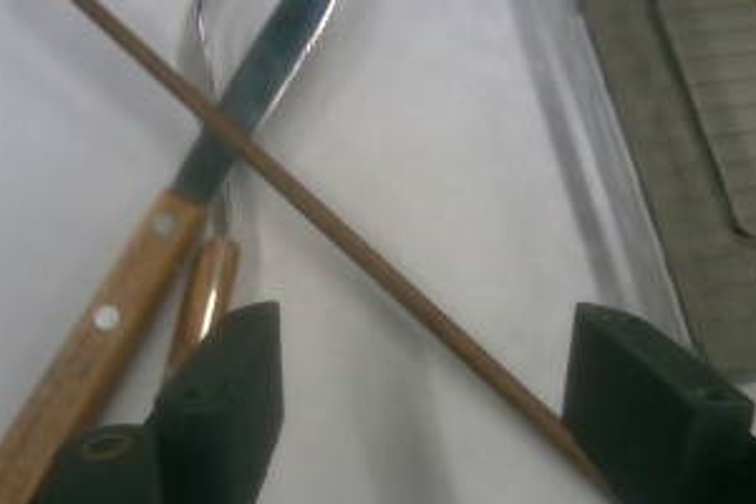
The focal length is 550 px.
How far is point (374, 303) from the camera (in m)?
0.161
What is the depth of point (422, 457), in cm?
15.2
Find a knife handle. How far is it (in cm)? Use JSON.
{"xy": [74, 391], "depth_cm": 13.3}
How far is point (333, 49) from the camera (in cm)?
17.9
